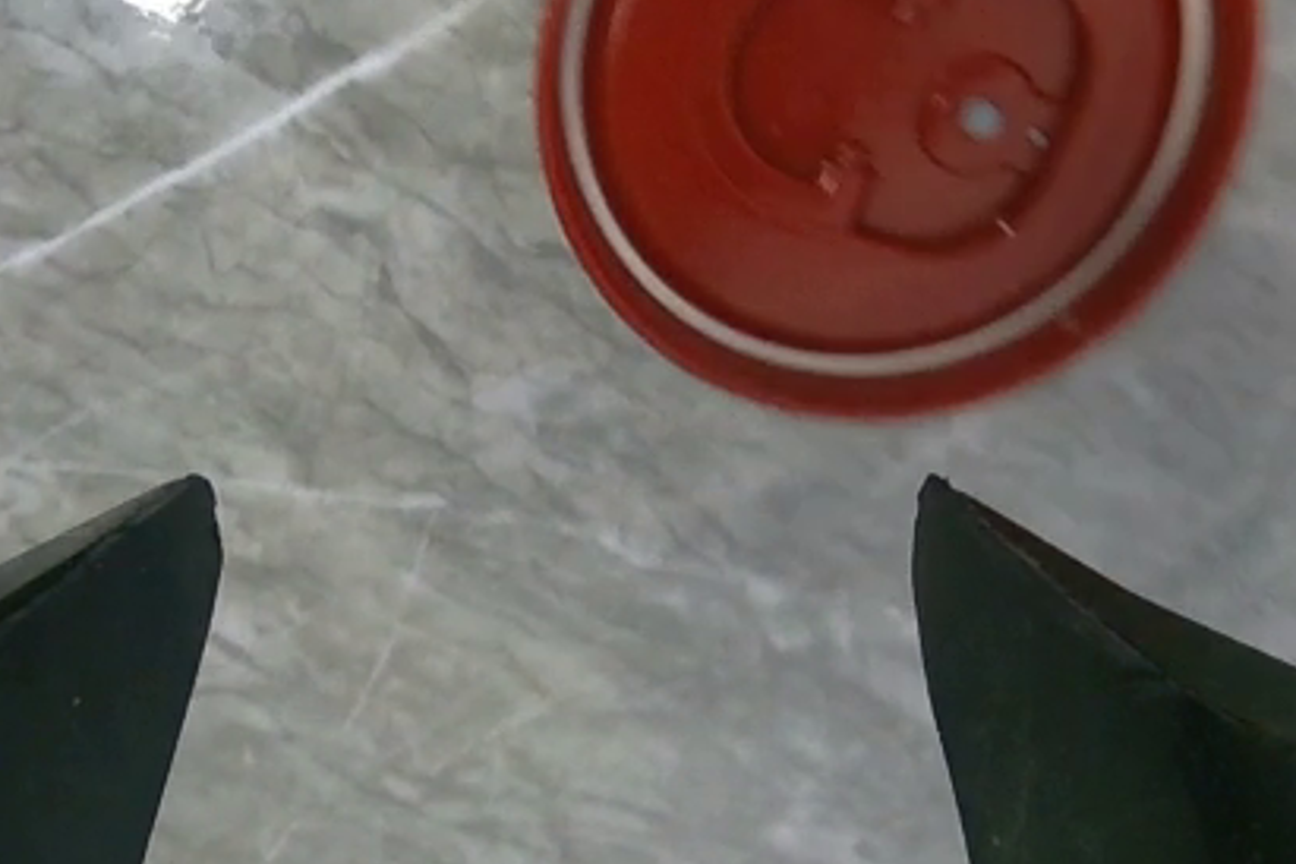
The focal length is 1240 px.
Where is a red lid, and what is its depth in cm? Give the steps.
Location: (903, 26)
Opposite edges: (540, 63), (1253, 63)
Apparent size = 1253 - 540 = 713 px
Physical size ≈ 11.7 cm
Distance = focal length * physical size / apparent size = 1240 * 11.7 / 713 = 20.3 cm
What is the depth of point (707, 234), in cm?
22.4
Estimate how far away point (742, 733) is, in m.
0.285
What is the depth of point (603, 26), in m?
0.209
